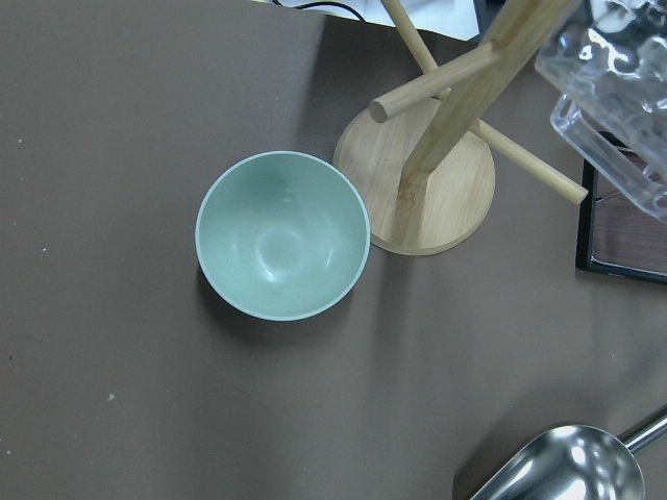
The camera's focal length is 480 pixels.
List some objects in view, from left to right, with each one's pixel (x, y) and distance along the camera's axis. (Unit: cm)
light green bowl: [280, 235], 42.0 cm
wooden mug tree: [419, 158], 37.8 cm
metal scoop: [567, 461], 39.6 cm
clear glass mug: [610, 72], 17.3 cm

